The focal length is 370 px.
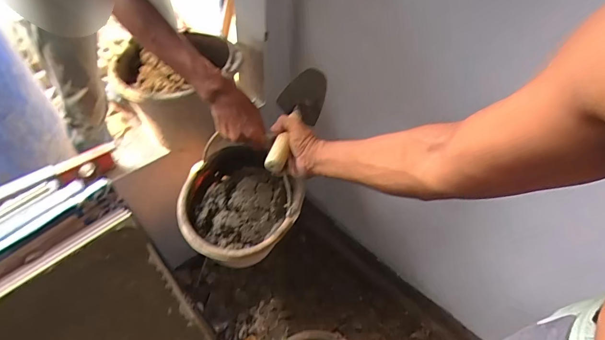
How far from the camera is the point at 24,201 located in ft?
2.295

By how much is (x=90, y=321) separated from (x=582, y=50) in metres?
0.814

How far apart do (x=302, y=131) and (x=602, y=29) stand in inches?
16.43

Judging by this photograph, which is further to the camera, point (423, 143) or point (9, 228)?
point (9, 228)

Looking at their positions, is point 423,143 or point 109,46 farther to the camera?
point 109,46

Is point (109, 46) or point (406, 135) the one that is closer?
point (406, 135)

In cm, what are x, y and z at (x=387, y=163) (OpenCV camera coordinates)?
(10.6, -0.8, 46.9)

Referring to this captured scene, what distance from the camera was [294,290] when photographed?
1.194m

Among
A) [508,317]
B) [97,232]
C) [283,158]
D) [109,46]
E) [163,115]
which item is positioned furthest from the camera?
[109,46]

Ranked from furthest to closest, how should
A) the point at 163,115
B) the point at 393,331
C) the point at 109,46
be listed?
the point at 109,46
the point at 393,331
the point at 163,115

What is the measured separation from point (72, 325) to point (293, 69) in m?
0.850

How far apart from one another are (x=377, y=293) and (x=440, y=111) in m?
0.697

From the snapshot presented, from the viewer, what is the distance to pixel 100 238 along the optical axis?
2.224 feet

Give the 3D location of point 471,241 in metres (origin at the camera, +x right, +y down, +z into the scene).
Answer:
(0.405, 0.170, 0.896)

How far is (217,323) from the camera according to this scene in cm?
107.5

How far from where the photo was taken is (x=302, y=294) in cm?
119.6

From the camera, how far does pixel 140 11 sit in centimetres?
55.8

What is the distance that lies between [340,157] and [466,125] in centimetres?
21.4

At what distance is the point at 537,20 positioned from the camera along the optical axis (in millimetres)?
475

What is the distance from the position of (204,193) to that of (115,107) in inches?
29.29

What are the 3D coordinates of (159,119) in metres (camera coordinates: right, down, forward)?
(-0.295, -0.104, 0.776)

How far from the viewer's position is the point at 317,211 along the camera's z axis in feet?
4.490

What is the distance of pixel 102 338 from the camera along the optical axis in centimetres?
72.0
